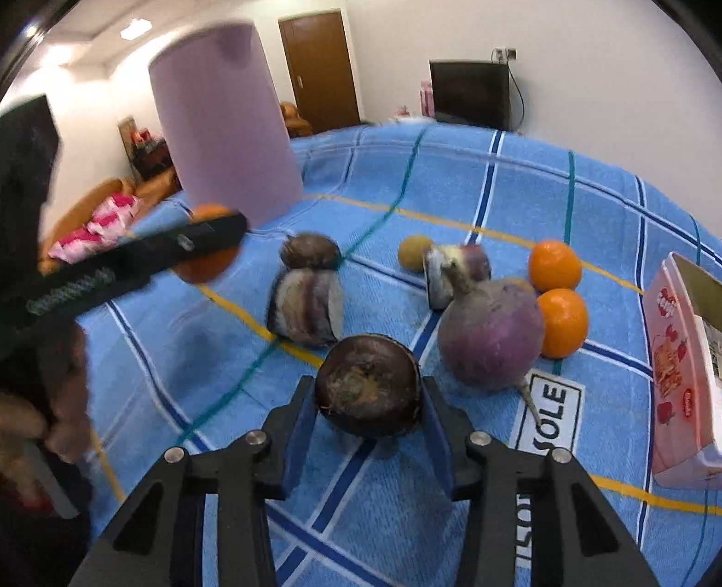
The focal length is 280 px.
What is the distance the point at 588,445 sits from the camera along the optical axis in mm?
86

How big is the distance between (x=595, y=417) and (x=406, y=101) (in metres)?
3.089

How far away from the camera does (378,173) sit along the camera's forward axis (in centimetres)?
27.7

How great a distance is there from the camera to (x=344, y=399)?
102mm

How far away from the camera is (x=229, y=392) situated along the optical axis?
137 mm

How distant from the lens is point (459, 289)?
115 millimetres

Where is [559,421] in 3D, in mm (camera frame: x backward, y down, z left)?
(-100, 60, -95)

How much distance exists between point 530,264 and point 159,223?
416mm

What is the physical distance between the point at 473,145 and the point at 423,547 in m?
0.302

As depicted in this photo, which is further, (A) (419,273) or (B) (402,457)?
(A) (419,273)

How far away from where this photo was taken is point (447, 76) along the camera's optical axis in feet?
4.760

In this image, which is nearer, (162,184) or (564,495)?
(564,495)

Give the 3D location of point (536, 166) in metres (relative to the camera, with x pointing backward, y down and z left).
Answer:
(-0.202, -0.118, -0.158)

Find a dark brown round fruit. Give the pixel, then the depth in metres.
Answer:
[368, 386], 0.103 metres

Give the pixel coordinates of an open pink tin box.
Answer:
[689, 363]

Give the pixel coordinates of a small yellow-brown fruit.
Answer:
(415,252)

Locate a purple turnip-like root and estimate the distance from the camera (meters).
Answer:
(491, 335), 0.097 meters

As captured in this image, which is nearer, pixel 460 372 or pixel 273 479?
pixel 273 479

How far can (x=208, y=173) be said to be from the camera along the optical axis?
22.9 cm

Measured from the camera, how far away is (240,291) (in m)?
0.196

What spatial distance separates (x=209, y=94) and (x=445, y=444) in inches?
11.61
